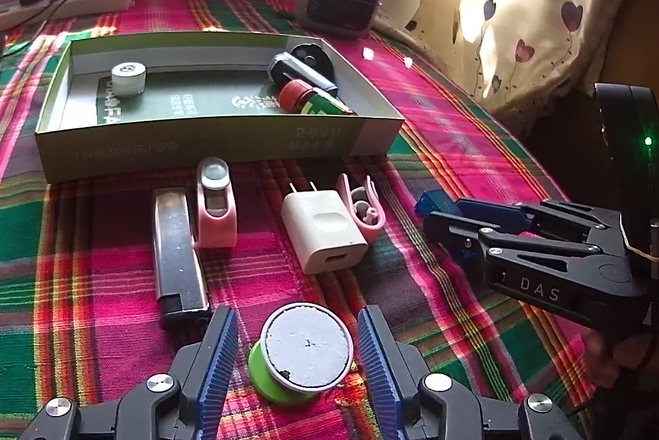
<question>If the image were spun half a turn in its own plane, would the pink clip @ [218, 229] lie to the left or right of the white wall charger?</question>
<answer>right</answer>
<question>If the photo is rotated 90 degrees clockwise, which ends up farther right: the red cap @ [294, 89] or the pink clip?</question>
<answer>the red cap</answer>
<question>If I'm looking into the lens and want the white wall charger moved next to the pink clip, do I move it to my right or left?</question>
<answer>right</answer>
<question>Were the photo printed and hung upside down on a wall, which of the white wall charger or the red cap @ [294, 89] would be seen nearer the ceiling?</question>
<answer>the white wall charger</answer>
